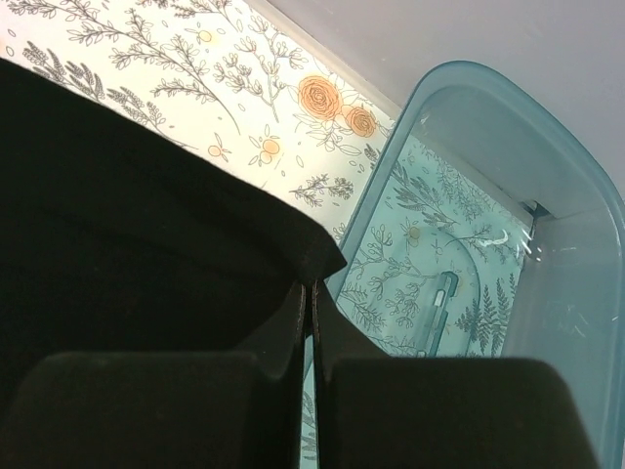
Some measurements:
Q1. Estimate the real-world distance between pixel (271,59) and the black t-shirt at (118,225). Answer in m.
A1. 0.175 metres

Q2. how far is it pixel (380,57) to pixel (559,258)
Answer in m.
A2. 0.253 metres

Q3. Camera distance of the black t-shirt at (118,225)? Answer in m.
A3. 0.223 metres

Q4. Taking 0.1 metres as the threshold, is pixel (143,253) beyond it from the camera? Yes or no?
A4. yes

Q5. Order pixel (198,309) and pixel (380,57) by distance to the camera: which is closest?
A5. pixel (198,309)

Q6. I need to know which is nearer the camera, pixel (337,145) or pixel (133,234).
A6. pixel (133,234)

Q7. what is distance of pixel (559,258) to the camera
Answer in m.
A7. 0.365 metres

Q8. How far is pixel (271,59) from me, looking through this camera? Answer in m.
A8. 0.301 metres

